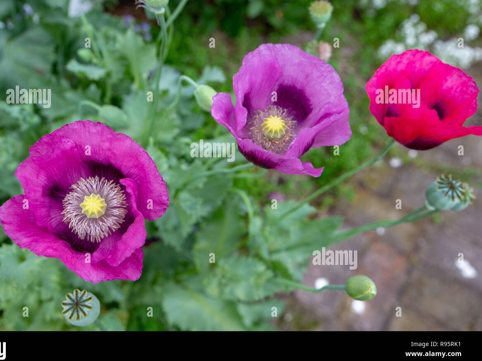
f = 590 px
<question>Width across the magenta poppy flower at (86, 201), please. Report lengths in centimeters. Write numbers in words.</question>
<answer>Nine centimetres.</answer>
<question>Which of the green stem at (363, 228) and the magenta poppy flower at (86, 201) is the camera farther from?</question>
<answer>The green stem.</answer>
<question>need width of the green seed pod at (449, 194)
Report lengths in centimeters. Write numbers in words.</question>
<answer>Three centimetres.</answer>
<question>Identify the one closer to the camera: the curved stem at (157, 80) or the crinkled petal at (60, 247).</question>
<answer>The crinkled petal.</answer>
